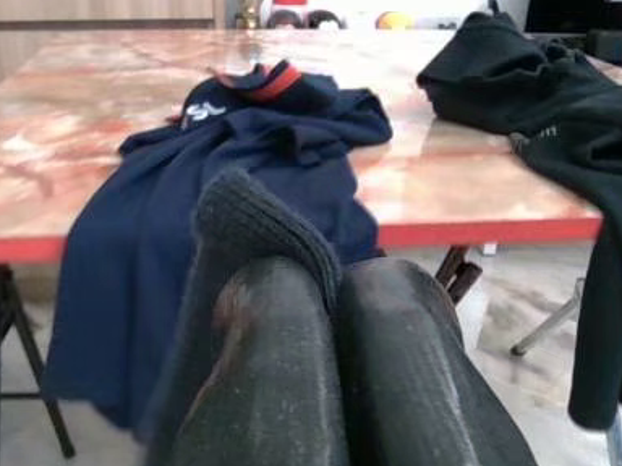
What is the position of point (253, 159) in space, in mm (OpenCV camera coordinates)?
(-45, -57, 500)

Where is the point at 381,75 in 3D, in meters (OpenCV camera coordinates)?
(0.092, -0.210, 0.869)

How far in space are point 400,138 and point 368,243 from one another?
219 millimetres

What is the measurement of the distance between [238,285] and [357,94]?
0.55 metres

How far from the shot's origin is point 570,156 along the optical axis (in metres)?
0.55

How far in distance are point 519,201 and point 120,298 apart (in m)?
0.30

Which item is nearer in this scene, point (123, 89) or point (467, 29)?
point (467, 29)

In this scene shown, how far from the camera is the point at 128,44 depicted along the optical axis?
3.261 ft

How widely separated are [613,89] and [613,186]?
0.462 ft

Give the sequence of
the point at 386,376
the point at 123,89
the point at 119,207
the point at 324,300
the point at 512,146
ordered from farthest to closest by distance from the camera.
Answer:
the point at 123,89 → the point at 512,146 → the point at 119,207 → the point at 324,300 → the point at 386,376

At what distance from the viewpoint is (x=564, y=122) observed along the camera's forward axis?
0.57 meters

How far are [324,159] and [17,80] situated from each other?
20.05 inches

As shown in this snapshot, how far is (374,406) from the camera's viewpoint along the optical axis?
0.07 meters

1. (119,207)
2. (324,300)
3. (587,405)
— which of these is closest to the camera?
(324,300)

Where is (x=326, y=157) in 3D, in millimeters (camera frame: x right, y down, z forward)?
(11, -59, 513)

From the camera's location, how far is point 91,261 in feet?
1.41

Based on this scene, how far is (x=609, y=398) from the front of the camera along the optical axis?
0.52 metres

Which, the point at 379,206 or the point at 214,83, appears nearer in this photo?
the point at 379,206

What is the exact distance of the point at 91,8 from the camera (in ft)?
4.29

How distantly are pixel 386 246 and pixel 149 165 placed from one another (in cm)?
18.8

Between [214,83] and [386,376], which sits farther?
[214,83]

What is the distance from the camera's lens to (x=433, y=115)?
707 mm

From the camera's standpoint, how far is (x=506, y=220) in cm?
48.3
